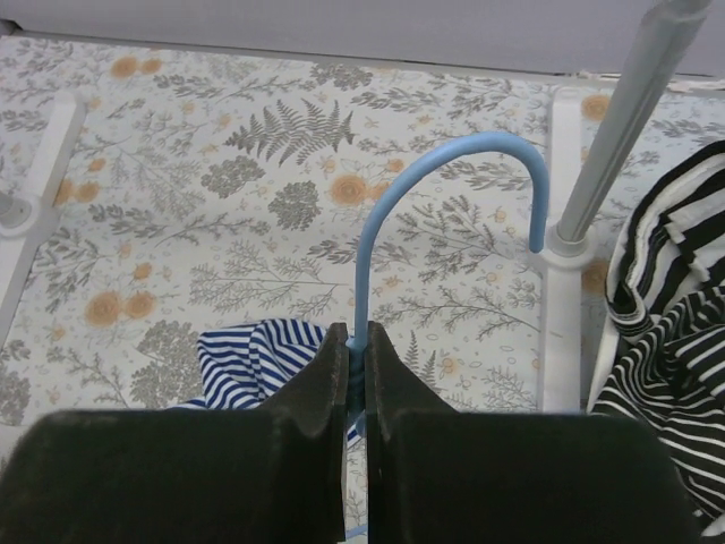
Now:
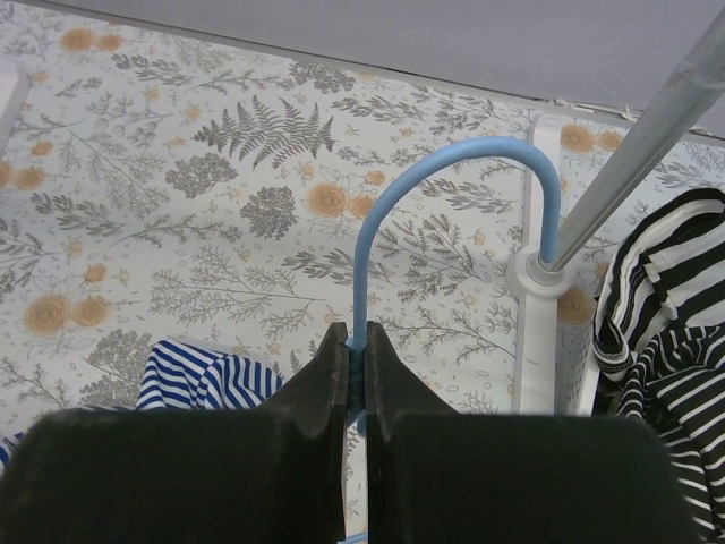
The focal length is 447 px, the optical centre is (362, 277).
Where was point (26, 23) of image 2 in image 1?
[83, 58]
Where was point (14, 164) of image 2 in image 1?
[74, 181]
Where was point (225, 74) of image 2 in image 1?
[252, 82]
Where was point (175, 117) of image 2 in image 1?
[208, 126]
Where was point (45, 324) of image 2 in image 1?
[102, 318]
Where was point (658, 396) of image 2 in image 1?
[677, 355]
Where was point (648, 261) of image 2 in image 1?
[668, 220]
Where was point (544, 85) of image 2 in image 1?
[564, 59]
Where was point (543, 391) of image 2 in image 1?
[569, 364]
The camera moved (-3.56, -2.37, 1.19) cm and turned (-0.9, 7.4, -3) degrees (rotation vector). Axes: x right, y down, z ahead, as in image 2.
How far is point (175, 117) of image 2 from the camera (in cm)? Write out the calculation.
Match in image 1: (208, 126)
Lens distortion: small
Corrected for the turn = (208, 126) rotated by (0.9, -7.4, 3) degrees = (148, 100)
Parallax in x = 148 - 175 = -27 px
Pixels from centre = 148 - 362 = -214 px
Depth = (focal length · move right - pixels from centre · move ahead) / parallax = (447 · (-3.56) - (-214) · 1.19) / (-27) = (-1591.32 - (-254.66)) / (-27) = -1336.66 / (-27) = 49.5 cm
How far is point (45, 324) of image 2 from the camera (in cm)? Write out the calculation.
Match in image 1: (102, 318)
Lens distortion: small
Corrected for the turn = (102, 318) rotated by (0.9, -7.4, 3) degrees = (16, 298)
Parallax in x = 16 - 45 = -29 px
Pixels from centre = 16 - 362 = -346 px
Depth = (focal length · move right - pixels from centre · move ahead) / parallax = (447 · (-3.56) - (-346) · 1.19) / (-29) = (-1591.32 - (-411.74)) / (-29) = -1179.58 / (-29) = 40.7 cm
